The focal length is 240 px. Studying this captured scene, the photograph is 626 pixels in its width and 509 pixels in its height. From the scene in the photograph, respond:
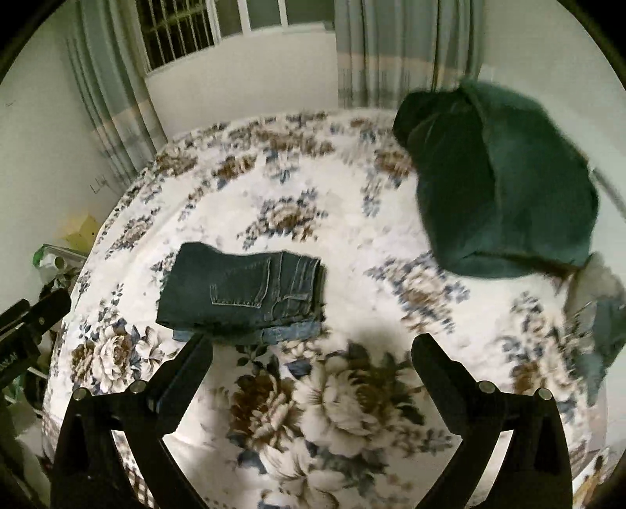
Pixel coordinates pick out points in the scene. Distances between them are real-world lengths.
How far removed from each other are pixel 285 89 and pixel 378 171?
0.97m

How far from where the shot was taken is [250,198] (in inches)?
23.52

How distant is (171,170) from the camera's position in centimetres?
76.3

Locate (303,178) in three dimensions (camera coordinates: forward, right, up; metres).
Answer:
(0.626, -0.021, 0.237)

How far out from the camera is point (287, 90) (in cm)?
112.7

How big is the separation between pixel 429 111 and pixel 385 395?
27.22 inches

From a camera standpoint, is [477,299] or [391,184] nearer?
[477,299]

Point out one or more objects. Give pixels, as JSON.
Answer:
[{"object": "jeans", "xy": [243, 289]}]

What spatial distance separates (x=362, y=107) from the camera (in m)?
1.12

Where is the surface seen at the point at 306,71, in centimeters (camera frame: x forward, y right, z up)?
(103.0, -2.4, 109.4)

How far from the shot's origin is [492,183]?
1.159 ft

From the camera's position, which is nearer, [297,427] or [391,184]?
[297,427]

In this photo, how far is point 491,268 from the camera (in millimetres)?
362

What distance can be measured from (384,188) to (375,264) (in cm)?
24.2

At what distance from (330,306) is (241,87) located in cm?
140.3

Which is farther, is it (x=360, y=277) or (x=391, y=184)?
(x=391, y=184)

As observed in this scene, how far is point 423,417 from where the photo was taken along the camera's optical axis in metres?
0.29

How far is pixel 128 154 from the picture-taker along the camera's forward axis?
1.24 m
